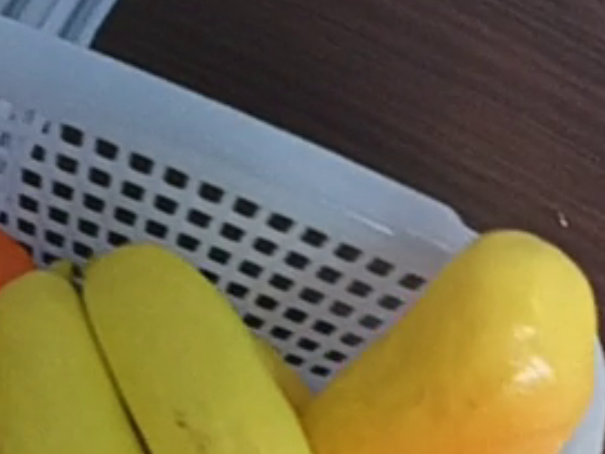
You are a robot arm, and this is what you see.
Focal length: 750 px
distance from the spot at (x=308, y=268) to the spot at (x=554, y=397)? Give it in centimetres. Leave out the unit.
8.2

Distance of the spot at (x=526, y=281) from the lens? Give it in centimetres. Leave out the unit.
16.2

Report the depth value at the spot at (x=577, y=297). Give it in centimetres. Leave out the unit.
16.5

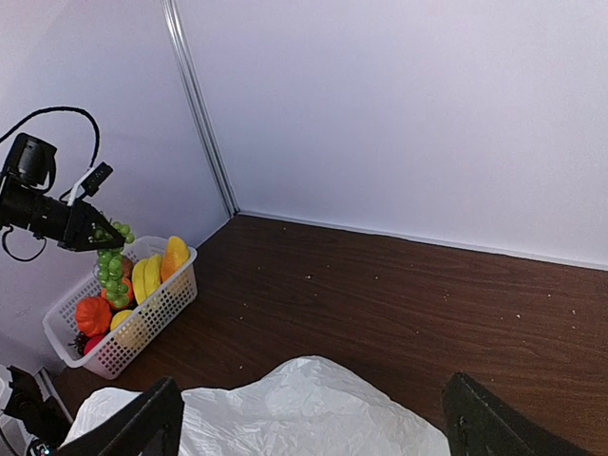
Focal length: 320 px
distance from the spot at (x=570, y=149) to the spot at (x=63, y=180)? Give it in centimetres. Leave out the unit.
101.0

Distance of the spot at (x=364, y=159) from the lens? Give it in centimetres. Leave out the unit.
67.6

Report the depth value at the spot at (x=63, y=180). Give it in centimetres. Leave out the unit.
56.1

